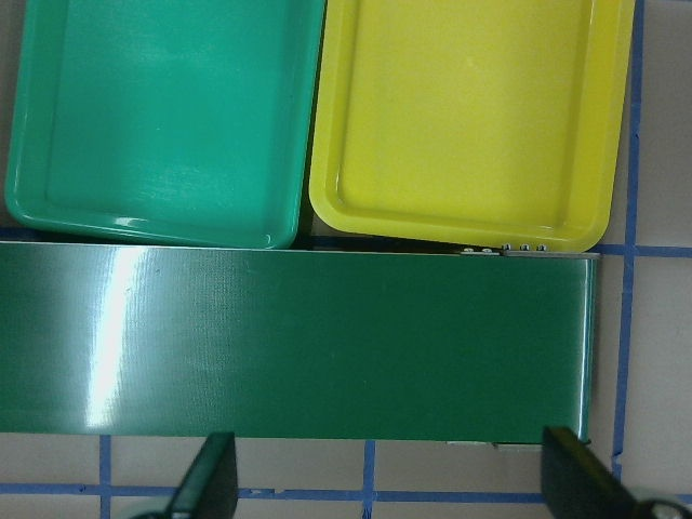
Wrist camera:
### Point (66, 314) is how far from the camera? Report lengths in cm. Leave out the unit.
39.0

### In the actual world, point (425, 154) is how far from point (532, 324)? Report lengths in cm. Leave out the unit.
17.7

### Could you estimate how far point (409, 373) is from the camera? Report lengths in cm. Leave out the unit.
39.7

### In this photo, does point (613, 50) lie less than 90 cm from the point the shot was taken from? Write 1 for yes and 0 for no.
1

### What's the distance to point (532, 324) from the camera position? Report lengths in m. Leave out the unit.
0.397

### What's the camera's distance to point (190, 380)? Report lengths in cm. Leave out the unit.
39.4

